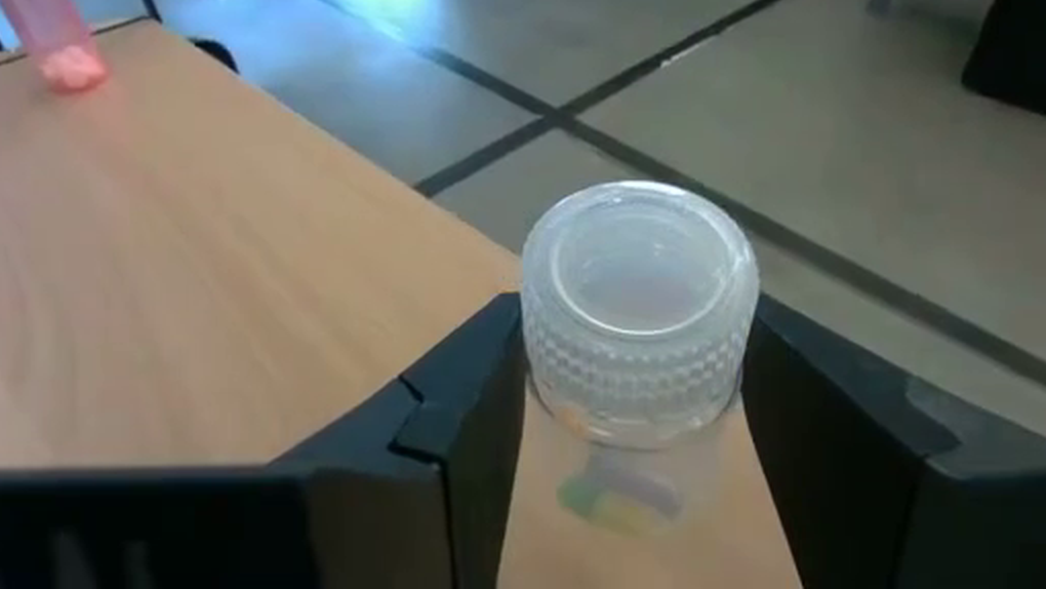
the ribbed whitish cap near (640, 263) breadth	2.7 centimeters
